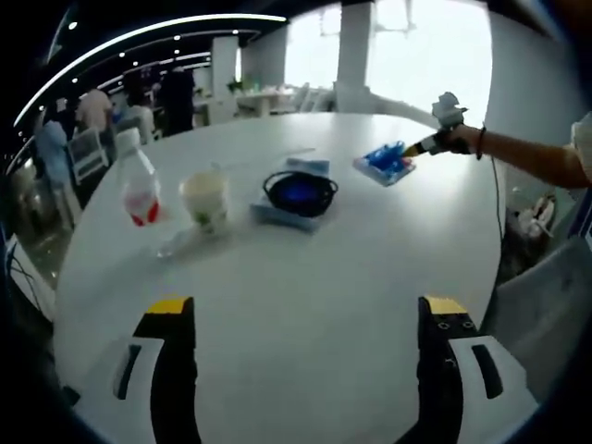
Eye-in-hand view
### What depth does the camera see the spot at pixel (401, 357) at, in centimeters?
about 14.0 centimeters

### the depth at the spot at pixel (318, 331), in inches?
about 6.7 inches

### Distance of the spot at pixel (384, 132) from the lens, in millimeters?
about 859 millimeters

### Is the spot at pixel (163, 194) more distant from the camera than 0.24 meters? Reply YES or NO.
YES

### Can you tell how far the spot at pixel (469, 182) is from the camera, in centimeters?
about 50.0 centimeters

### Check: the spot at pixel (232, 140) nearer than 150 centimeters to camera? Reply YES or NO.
YES

